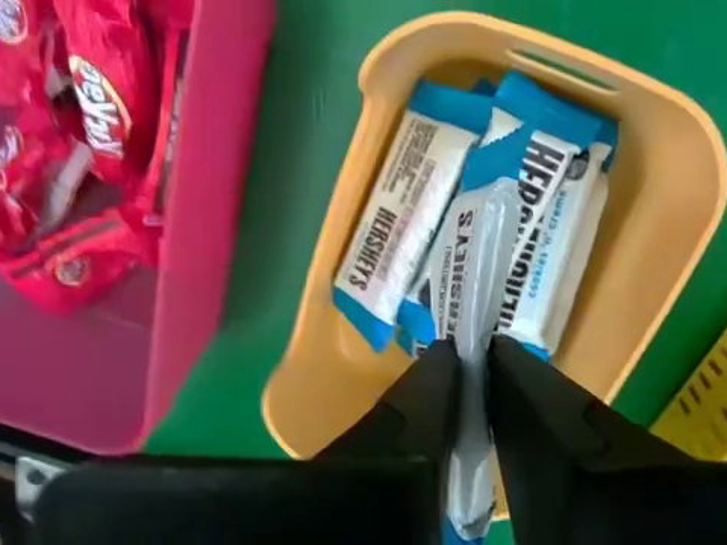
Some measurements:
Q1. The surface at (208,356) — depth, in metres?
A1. approximately 0.243m

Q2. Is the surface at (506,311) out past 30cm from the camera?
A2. no

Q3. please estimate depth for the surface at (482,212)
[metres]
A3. approximately 0.096m

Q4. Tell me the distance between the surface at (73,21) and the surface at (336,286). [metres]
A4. approximately 0.119m

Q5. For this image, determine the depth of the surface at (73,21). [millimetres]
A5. approximately 161mm

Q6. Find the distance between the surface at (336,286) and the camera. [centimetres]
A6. approximately 18.7cm

